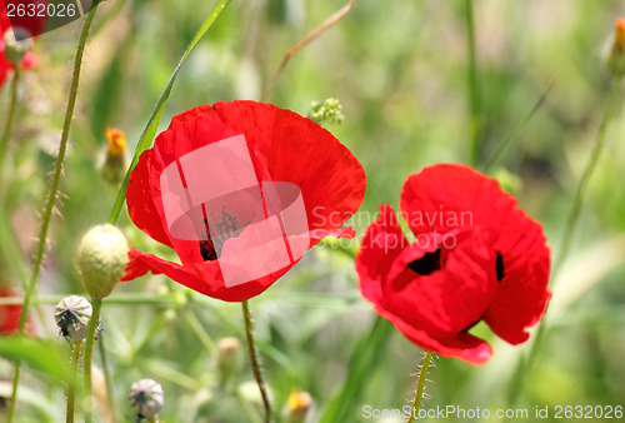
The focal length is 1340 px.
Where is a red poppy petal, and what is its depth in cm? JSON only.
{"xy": [295, 155], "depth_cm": 39.9}
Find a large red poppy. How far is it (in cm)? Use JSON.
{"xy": [268, 160], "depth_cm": 40.1}
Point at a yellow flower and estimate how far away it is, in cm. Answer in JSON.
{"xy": [115, 155], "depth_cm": 48.3}
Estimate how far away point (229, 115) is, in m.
0.39
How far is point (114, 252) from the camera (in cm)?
35.3
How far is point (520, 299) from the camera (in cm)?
38.5
